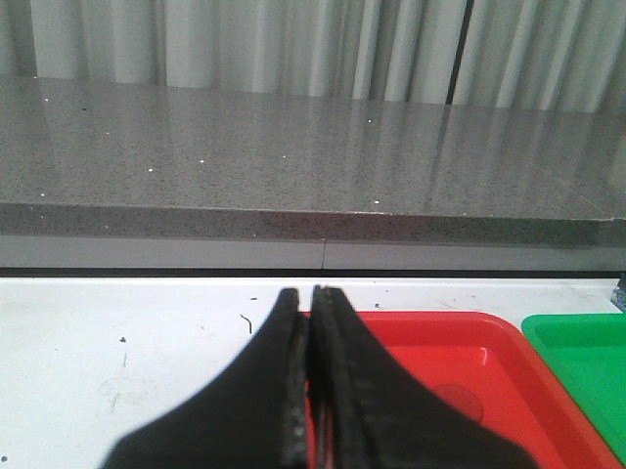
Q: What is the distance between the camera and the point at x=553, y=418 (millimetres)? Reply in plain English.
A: About 416 millimetres from the camera.
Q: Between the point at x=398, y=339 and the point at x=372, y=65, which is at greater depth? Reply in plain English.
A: The point at x=372, y=65 is the farther one.
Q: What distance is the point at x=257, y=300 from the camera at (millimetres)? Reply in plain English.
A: Around 568 millimetres.
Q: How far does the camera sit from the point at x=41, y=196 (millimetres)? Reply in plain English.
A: 551 millimetres or so.
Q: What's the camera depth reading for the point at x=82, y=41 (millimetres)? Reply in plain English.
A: The depth is 1089 millimetres.
